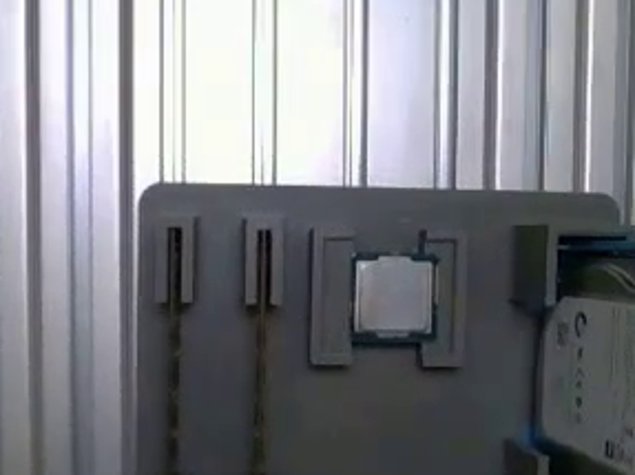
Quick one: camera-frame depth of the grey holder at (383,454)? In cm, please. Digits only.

37.5

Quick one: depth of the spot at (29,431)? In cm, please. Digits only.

36.3

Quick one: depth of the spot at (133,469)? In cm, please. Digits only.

37.2

